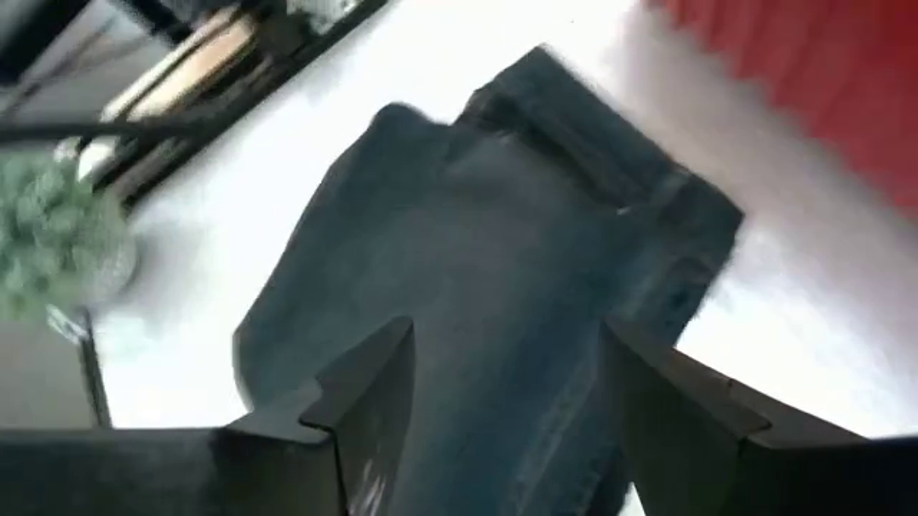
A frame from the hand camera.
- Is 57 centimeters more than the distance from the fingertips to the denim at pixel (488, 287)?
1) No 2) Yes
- 2
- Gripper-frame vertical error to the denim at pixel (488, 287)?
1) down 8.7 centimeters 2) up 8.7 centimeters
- 1
